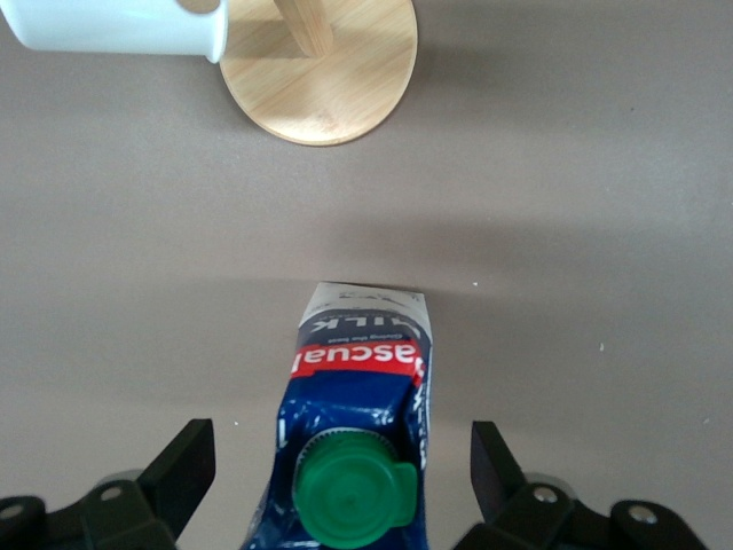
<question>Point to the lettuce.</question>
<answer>I don't see any lettuce in this image.</answer>
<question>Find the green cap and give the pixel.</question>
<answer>[349, 496]</answer>
